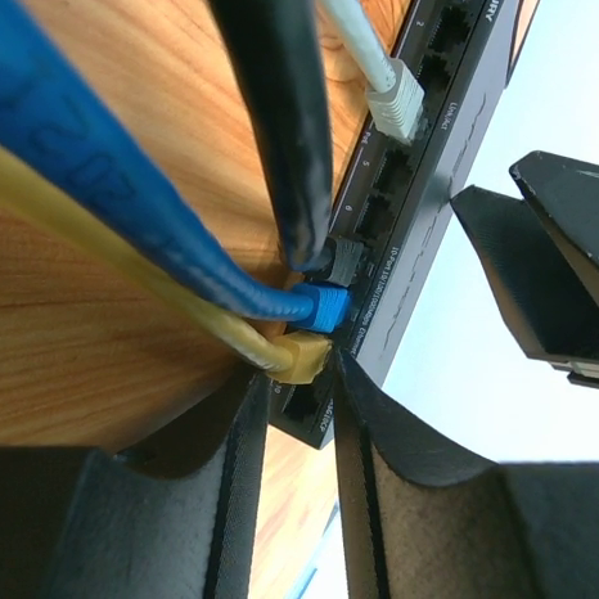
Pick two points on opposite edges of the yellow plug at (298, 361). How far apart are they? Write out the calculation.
Physical size ≈ 1.4 cm
Edges: (295, 383), (303, 331)
Size in the image = √((303 - 295)² + (383 - 331)²) = 53 px
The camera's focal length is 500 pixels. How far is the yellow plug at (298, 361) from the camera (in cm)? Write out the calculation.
Distance from the camera = focal length × physical size / size in the image = 500 × 1.4 / 53 = 13.2 cm
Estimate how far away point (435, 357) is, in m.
0.544
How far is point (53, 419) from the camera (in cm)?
7.8
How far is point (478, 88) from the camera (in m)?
0.162
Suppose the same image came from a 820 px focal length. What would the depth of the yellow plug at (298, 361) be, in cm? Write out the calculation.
Distance from the camera = focal length × physical size / size in the image = 820 × 1.4 / 53 = 21.7 cm
